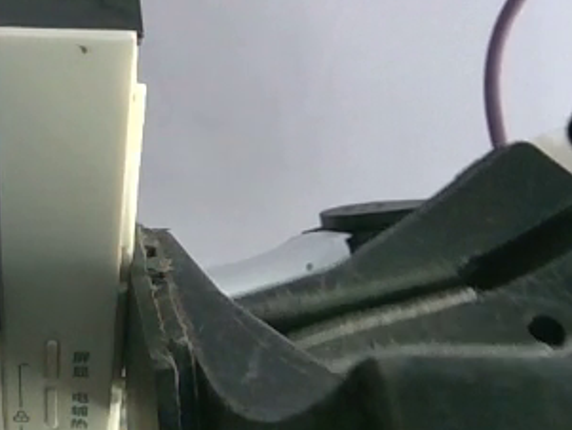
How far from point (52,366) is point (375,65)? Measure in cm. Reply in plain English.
About 64.4cm, straight-line.

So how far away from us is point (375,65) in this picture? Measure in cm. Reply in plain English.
The depth is 74.3cm.

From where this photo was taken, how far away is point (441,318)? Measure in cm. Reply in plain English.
I'd estimate 18.7cm.

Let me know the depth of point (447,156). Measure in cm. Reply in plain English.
I'd estimate 77.7cm.

